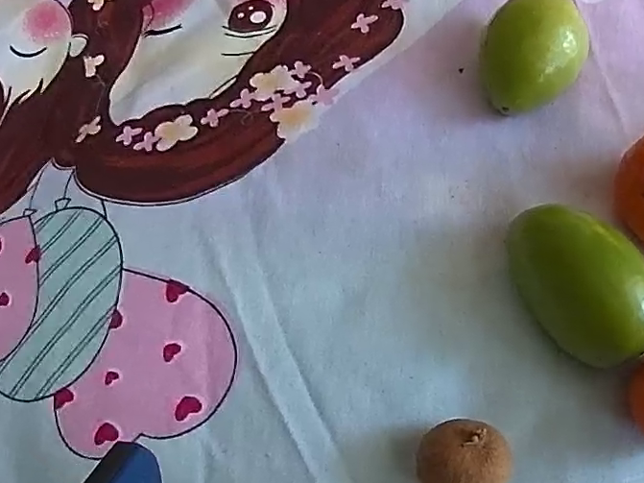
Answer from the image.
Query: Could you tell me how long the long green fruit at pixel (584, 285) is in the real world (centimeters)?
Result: 5.5
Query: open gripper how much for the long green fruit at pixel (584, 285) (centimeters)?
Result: 3.7
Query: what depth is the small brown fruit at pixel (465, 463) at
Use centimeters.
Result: 14.8
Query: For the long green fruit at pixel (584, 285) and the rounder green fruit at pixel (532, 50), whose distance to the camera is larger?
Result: rounder green fruit
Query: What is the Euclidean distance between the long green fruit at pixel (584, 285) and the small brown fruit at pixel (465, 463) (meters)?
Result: 0.059
